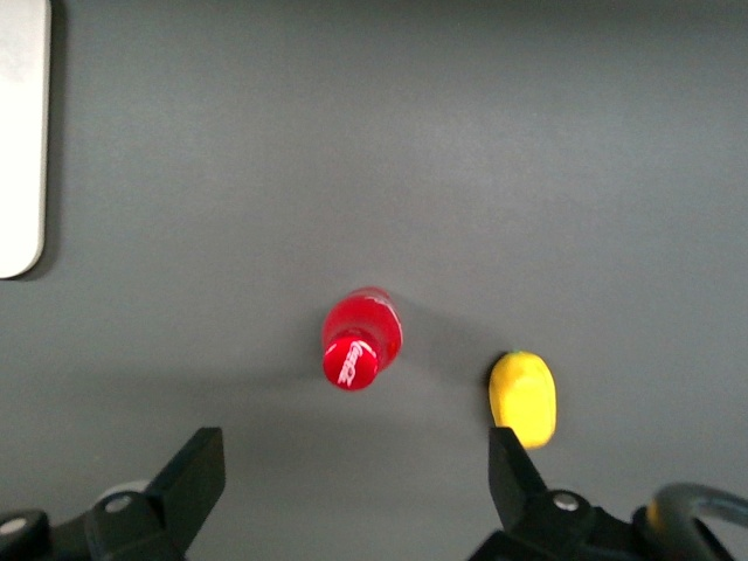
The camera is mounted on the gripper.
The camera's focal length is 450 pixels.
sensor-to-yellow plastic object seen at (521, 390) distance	35 cm
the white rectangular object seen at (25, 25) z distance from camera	38 cm
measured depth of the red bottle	22 cm
